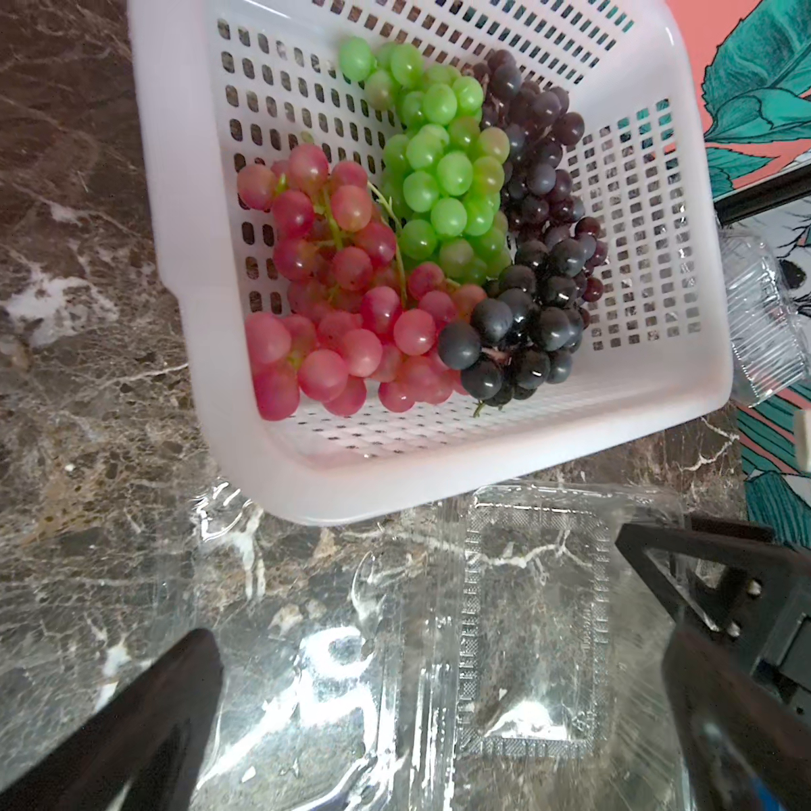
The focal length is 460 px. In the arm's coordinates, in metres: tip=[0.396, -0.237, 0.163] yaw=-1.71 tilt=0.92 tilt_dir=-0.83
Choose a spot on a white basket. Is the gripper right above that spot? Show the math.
White basket: at (234, 63)
Where the gripper would land: (231, 564)
Offset right in the picture ≈ -0.020 m
Offset up in the picture ≈ 0.222 m
Picture right, in the arm's axes = (cos(yaw), sin(yaw)) = (cos(-1.71), sin(-1.71)) = (-0.139, -0.990)
Picture up, in the arm's axes = (-sin(yaw), cos(yaw)) = (0.990, -0.139)
Move = offset right * picture right + offset up * picture up = -0.020 * (-0.139, -0.990) + 0.222 * (0.990, -0.139) = (0.223, -0.011) m
Target = tip + move = (0.396, -0.237) + (0.223, -0.011) = (0.619, -0.248) m
Length of the move = sqrt(0.223^2 + (-0.011)^2) = 0.223 m
Lined up (within 0.02 m)? 0.223 >= 0.02, so no
